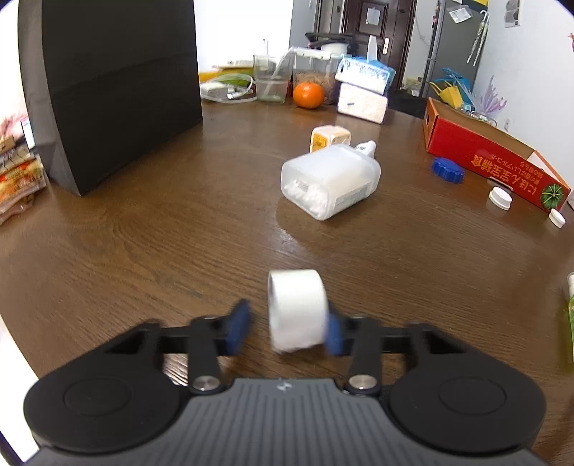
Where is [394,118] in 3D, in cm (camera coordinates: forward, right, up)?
(54.3, 25.2, 28.2)

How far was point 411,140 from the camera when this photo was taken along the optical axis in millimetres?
443

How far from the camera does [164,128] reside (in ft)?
1.136

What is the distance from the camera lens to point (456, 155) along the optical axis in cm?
38.6

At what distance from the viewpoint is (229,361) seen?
0.147 meters

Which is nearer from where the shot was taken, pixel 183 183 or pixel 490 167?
pixel 183 183

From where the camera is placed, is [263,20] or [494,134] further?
[263,20]

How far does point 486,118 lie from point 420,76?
8.834ft

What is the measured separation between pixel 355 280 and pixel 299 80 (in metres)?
0.518

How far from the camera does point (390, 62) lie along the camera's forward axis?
140.87 inches

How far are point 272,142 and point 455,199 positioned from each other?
26.8 cm

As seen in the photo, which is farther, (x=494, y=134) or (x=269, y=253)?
(x=494, y=134)

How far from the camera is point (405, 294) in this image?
19.1 cm

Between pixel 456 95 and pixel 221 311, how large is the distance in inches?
112.13

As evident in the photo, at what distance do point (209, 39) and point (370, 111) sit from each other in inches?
117.13

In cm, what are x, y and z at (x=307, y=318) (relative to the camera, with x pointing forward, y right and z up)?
(12.4, 1.1, -3.8)

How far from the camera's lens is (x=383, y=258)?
218mm

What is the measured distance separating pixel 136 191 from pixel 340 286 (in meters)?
0.234

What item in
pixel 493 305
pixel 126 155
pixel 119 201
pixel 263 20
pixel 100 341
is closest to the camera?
pixel 100 341

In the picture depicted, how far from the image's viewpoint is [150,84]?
285 mm

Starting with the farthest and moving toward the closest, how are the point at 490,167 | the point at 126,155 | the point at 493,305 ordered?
the point at 490,167
the point at 126,155
the point at 493,305

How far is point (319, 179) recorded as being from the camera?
226 mm

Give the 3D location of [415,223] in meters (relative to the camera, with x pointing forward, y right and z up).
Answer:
(0.256, 0.136, 0.016)
